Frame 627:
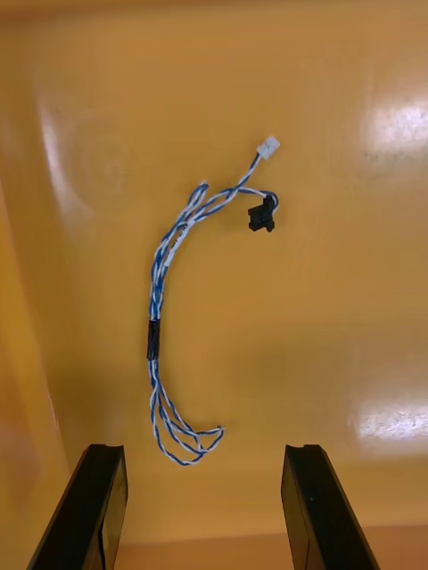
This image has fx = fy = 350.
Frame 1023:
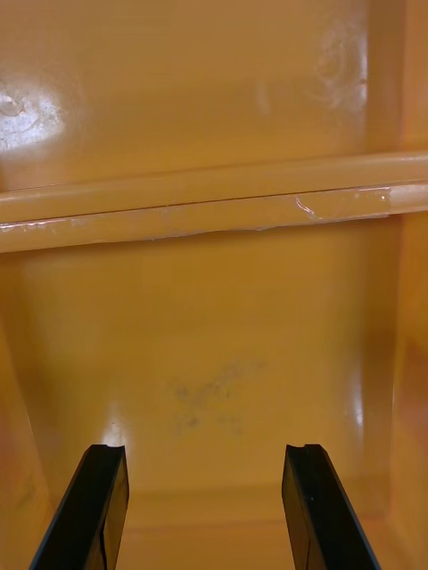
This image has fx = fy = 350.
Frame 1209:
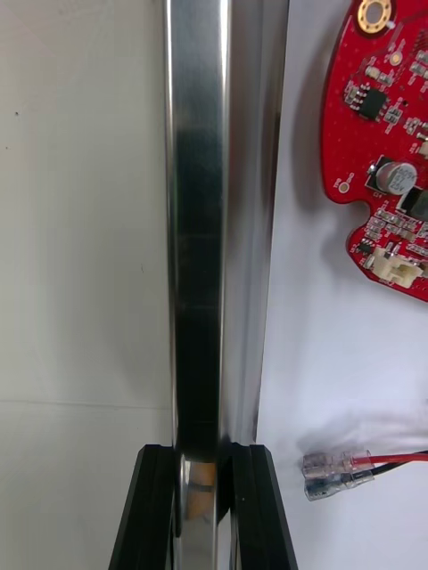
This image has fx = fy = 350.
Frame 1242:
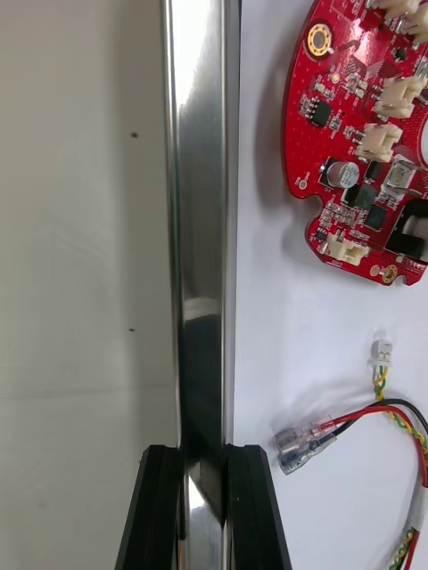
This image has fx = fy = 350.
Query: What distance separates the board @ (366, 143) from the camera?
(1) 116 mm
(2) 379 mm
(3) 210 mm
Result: (1)
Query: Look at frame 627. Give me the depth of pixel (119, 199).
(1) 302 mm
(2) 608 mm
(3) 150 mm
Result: (3)
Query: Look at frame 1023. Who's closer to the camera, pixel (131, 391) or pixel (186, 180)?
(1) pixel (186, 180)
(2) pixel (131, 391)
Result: (1)
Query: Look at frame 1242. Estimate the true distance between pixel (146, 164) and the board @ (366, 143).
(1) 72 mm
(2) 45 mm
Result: (1)
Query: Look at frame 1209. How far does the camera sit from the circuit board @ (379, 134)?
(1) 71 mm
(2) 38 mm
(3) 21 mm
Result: (1)
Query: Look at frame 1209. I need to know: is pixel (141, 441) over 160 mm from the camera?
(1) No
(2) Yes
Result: (1)
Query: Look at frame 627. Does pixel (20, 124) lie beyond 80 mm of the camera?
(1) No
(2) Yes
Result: (2)
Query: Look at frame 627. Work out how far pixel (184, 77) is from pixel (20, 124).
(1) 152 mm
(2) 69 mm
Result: (2)
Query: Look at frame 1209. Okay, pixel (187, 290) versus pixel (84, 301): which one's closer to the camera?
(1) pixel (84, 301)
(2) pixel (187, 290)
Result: (2)
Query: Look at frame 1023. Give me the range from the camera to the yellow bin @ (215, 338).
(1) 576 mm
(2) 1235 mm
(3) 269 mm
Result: (3)
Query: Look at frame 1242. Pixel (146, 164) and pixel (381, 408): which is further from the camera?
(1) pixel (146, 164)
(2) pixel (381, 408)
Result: (2)
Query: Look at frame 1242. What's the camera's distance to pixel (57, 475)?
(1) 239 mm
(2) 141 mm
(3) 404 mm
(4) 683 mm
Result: (2)
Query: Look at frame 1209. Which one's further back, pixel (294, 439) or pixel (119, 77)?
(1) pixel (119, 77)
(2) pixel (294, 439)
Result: (2)
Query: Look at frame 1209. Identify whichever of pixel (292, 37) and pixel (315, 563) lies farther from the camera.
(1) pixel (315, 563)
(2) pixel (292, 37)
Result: (1)
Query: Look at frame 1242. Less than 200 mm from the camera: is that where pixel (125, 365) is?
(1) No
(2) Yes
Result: (2)
